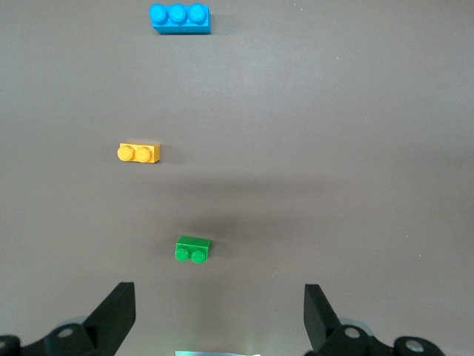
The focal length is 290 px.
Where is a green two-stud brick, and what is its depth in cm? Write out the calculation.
Position in the image: (192, 249)
Endpoints: (176, 247), (209, 252)
Span in pixels = sqrt((209 - 176)^2 + (252 - 247)^2) = 33 px
Actual span ≈ 6.3 cm
Distance = focal length * actual span / span in pixels = 290 * 6.3 / 33 = 55.4 cm
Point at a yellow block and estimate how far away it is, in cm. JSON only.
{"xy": [139, 153], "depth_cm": 50.9}
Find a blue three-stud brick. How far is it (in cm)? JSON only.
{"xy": [180, 18], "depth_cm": 45.0}
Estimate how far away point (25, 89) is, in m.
0.523
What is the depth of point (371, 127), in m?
0.532
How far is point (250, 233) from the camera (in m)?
0.582
